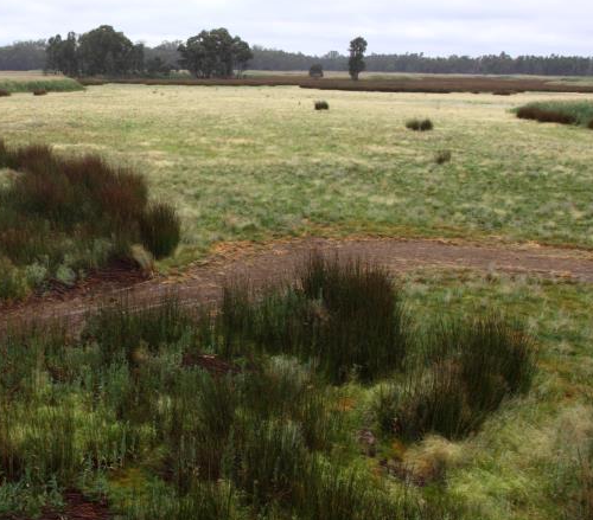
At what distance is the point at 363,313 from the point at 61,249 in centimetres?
526

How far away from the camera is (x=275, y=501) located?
365 cm

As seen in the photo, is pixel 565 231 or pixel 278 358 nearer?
pixel 278 358

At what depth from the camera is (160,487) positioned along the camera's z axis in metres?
3.86

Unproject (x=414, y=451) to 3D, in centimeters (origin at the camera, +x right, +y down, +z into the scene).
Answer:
(90, 146, 476)

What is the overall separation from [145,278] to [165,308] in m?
2.89

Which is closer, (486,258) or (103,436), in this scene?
(103,436)

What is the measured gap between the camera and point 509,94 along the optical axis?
6967cm

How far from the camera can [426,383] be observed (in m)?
5.31

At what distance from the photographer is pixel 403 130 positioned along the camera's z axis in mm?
28732

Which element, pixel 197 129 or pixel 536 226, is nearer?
pixel 536 226

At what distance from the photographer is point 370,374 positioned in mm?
6064

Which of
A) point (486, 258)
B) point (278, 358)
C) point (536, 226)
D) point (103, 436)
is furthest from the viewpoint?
point (536, 226)

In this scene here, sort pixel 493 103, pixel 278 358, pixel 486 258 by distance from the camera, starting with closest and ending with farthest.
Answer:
1. pixel 278 358
2. pixel 486 258
3. pixel 493 103

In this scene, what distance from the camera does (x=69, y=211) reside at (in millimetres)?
11290

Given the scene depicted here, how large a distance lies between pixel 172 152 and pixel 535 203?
1217 cm

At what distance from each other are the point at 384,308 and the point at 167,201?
794 cm

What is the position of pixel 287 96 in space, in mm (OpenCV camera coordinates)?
(-822, -15009, 57116)

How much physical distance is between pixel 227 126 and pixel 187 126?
6.14ft

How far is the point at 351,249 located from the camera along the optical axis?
38.0 ft

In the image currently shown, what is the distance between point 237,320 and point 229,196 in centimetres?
882

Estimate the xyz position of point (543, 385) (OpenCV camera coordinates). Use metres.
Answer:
(2.39, 1.22, 6.07)

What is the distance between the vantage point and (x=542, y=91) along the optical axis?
78.3 meters
